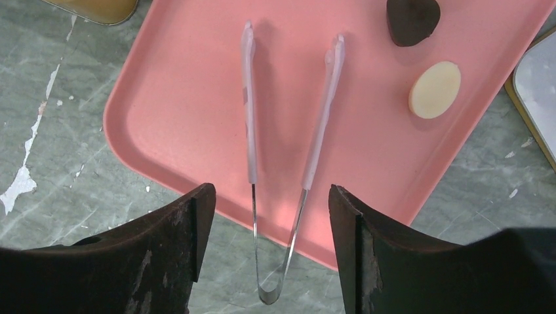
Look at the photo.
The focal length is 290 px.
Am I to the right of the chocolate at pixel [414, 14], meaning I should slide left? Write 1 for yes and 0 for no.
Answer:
0
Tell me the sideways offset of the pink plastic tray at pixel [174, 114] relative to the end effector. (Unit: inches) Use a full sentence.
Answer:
Relative to the jaws, the side-to-side position of the pink plastic tray at pixel [174, 114] is 2.7 in to the left.
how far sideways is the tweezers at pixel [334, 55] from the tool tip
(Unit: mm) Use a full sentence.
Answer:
The arm's lateral step to align the jaws with the tweezers at pixel [334, 55] is 39 mm to the right.
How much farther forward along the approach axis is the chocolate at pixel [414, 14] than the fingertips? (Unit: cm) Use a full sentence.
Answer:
Depth-wise, along the approach, the chocolate at pixel [414, 14] lies in front of the fingers by 9.6 cm.
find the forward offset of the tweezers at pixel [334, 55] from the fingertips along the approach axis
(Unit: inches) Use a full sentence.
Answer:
The remaining forward travel before the fingers are even with the tweezers at pixel [334, 55] is 3.4 in.
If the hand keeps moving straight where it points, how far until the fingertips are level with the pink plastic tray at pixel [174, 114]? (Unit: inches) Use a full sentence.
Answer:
To be level with the pink plastic tray at pixel [174, 114], the gripper must still advance 2.5 in.
